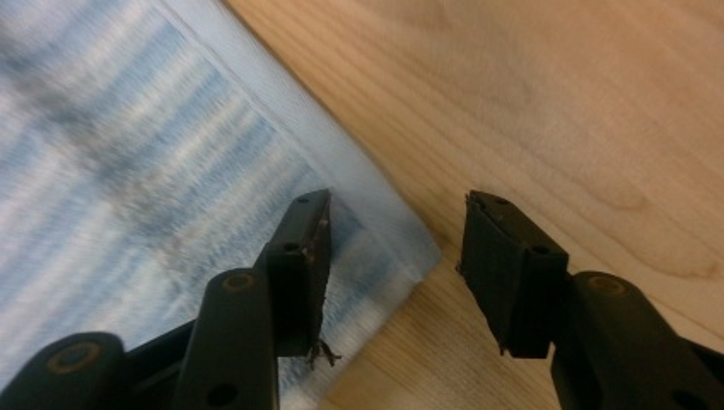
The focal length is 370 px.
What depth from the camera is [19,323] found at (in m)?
0.117

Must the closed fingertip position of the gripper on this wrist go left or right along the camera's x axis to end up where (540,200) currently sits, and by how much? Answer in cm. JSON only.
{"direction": "right", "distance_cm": 4.7}

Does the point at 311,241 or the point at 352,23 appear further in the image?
the point at 352,23

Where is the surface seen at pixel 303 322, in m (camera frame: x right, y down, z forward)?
(-0.011, 0.023, 0.073)

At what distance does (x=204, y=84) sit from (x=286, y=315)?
0.074 metres

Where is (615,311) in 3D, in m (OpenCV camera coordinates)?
(0.042, 0.018, 0.061)

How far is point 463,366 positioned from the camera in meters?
0.124

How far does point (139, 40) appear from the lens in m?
0.106

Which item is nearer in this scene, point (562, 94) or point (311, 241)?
point (311, 241)

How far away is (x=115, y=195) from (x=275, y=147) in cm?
5.1

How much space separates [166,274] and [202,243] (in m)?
0.015

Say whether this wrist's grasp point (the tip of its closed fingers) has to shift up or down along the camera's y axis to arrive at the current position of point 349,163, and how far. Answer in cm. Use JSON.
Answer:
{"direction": "up", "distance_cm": 1.9}

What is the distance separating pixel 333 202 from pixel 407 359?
0.058m

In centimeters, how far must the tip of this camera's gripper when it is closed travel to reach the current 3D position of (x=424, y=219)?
1.1

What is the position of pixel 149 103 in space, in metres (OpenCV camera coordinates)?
(-0.062, -0.030, 0.108)

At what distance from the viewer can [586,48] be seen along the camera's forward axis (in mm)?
109

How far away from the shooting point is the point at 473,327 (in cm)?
12.2

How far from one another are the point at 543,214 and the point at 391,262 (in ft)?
0.165

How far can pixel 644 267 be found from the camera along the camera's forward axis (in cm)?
12.0

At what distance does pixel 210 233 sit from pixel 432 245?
0.069 meters

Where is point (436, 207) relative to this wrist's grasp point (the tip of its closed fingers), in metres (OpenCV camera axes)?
(0.014, -0.006, 0.003)

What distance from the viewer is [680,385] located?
4.9 cm

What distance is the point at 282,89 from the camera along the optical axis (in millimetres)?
109

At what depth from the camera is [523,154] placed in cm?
11.4
